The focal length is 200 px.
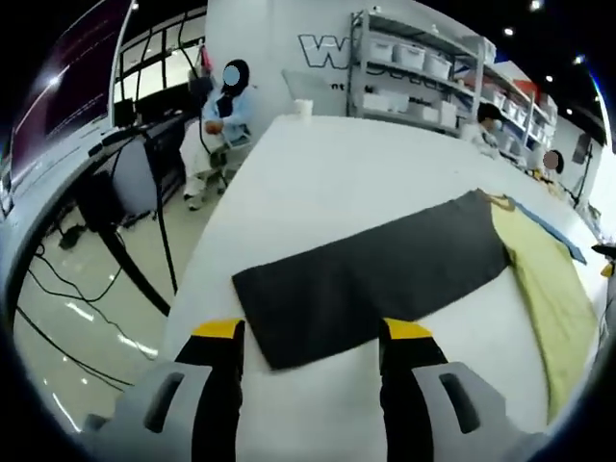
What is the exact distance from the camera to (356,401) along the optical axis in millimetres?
92

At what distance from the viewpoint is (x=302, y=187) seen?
0.287m

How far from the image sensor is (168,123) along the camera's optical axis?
1.317 meters

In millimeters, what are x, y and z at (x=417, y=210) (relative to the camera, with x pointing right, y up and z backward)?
(146, 28, -254)

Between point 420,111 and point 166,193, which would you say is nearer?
point 166,193

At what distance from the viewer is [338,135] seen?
54.0 cm

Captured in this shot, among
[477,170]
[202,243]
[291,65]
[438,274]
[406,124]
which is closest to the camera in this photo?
[438,274]

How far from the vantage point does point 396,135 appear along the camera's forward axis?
24.68 inches

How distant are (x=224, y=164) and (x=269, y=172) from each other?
5.892 feet

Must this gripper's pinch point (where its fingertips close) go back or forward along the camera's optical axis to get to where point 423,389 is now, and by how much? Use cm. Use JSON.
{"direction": "back", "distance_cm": 7.8}

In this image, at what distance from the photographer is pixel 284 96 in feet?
6.644

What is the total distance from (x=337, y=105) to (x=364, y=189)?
7.834 ft

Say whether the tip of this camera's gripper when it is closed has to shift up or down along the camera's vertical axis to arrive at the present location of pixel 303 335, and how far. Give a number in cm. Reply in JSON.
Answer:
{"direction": "down", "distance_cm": 2.2}

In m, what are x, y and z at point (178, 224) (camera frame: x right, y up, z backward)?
(-1.048, 0.045, -1.365)

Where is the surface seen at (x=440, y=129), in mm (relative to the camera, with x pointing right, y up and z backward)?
(1762, 1382, -2137)

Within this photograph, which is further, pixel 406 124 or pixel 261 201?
pixel 406 124

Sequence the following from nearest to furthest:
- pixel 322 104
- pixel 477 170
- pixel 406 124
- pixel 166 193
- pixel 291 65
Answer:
pixel 477 170 < pixel 322 104 < pixel 166 193 < pixel 291 65 < pixel 406 124

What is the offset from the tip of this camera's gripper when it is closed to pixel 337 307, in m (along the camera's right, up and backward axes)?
(0.022, -0.008, -0.023)

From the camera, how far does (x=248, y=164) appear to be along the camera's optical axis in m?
0.353

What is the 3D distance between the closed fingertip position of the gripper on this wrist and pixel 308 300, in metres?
0.027

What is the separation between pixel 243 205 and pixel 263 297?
13.9 centimetres

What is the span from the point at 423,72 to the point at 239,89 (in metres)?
1.789

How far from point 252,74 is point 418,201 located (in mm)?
2465

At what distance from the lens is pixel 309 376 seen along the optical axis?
0.349ft

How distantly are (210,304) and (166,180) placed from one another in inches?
78.78

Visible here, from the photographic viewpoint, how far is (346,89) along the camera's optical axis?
2023 millimetres

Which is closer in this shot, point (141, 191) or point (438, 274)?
point (438, 274)
